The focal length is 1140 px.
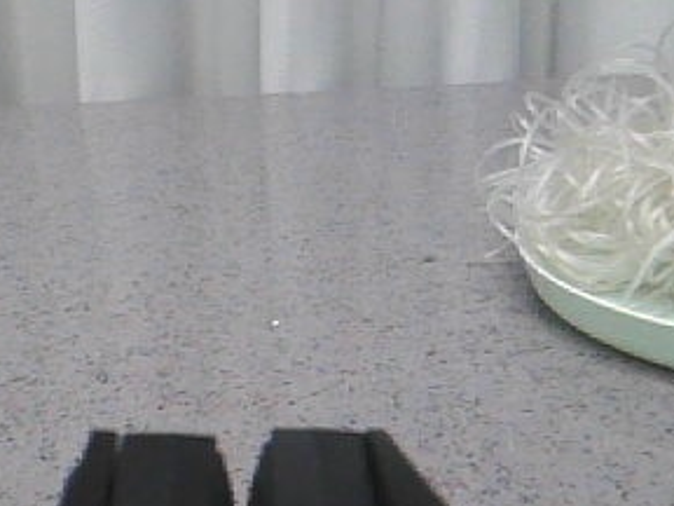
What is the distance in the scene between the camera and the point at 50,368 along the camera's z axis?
0.383 meters

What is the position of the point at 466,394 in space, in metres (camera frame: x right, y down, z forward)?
(0.040, 0.044, 0.362)

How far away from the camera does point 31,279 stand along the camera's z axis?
46.3 cm

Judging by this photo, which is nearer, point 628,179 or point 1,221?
point 628,179

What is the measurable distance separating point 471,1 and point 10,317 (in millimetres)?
466

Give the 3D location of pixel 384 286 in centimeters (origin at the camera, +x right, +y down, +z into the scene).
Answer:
(1.8, 1.3, 44.9)

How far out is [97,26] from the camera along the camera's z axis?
0.765 m

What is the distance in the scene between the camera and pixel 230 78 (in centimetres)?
79.7

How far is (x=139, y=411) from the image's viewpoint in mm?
354

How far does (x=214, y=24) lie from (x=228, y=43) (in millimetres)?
16

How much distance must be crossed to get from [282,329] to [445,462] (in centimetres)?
10.5

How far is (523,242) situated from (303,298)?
0.084 m

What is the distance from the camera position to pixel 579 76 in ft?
2.623

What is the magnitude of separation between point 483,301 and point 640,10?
0.442 meters

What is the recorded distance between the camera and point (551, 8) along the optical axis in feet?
2.733

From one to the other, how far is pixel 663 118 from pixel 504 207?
0.118 meters

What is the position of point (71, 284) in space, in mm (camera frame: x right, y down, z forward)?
(-107, 13, 457)

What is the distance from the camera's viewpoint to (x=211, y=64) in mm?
796

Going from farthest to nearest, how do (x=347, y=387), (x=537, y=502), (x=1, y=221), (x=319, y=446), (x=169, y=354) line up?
(x=1, y=221)
(x=169, y=354)
(x=347, y=387)
(x=537, y=502)
(x=319, y=446)

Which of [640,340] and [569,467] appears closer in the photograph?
[569,467]

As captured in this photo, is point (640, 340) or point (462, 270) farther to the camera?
point (462, 270)

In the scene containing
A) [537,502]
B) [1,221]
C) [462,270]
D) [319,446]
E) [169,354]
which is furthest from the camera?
[1,221]

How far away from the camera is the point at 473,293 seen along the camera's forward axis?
0.440 m
